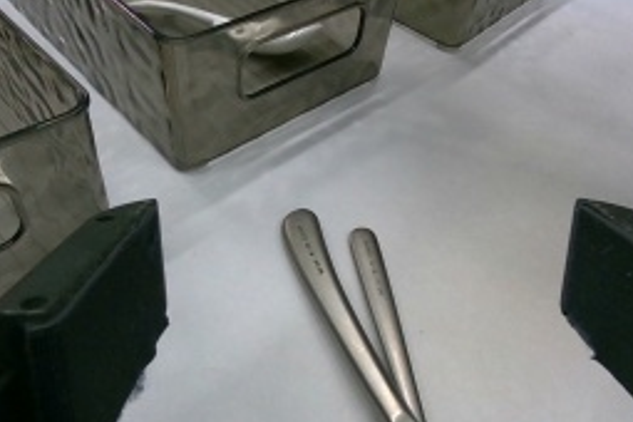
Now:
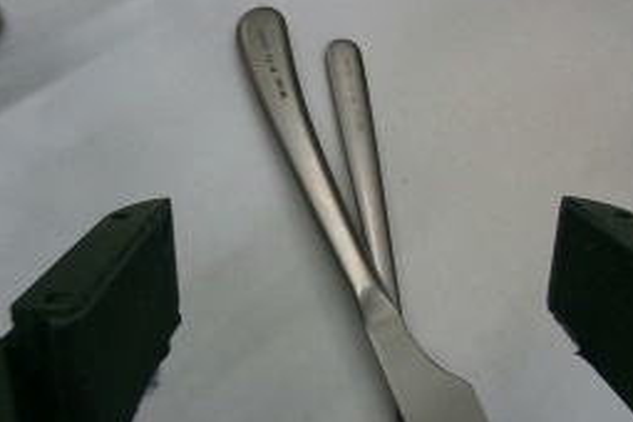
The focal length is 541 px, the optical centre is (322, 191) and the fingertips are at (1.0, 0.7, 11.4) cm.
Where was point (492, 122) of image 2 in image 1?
[486, 281]
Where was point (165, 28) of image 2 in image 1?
[229, 229]
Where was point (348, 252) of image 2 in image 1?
[381, 387]
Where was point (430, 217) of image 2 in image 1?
[445, 359]
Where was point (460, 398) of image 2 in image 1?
out of view
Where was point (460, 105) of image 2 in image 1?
[458, 270]
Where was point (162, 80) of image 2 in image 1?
[228, 267]
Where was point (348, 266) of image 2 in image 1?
[381, 398]
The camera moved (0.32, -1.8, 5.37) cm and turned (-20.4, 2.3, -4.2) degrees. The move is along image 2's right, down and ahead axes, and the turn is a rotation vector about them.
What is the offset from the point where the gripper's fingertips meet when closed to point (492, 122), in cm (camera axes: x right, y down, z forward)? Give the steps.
In image 1: (486, 281)
Lens distortion: small
With the camera's turn undone = (486, 281) rotated by (20.4, -2.3, 4.2) degrees = (463, 98)
Parallax in x = 463 - 492 = -29 px
Pixels from centre = 463 - 322 = 141 px
Depth = (focal length * move right - pixels from centre * move ahead) / parallax = (541 * 0.32 - 141 * 5.37) / (-29) = (173.12 - 757.17) / (-29) = -584.05 / (-29) = 20.1 cm
Right of the camera = (x - centre x) * depth / focal length = (492 - 322) * 20.1 / 541 = 6.3 cm
Down from the camera = (y - centre y) * depth / focal length = (122 - 191) * 20.1 / 541 = -2.6 cm
From the fingertips = (right, down, depth) - fingertips = (6.3, -2.6, 20.1) - (1.0, 0.7, 11.4) = (5.3, -3.3, 8.7) cm
If I closed now, would that point be between the fingertips? no
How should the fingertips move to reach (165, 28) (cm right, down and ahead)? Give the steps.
In image 1: (229, 229)
Lens distortion: small
With the camera's turn undone = (229, 229) rotated by (20.4, -2.3, 4.2) degrees = (207, 23)
Parallax in x = 207 - 165 = 42 px
Pixels from centre = 207 - 322 = -115 px
Depth = (focal length * move right - pixels from centre * move ahead) / parallax = (541 * 0.32 - (-115) * 5.37) / 42 = (173.12 - (-617.55)) / 42 = 790.67 / 42 = 18.8 cm
Right of the camera = (x - centre x) * depth / focal length = (165 - 322) * 18.8 / 541 = -5.5 cm
Down from the camera = (y - centre y) * depth / focal length = (28 - 191) * 18.8 / 541 = -5.7 cm
From the fingertips = (right, down, depth) - fingertips = (-5.5, -5.7, 18.8) - (1.0, 0.7, 11.4) = (-6.5, -6.4, 7.4) cm
If I closed now, would that point be between the fingertips? no
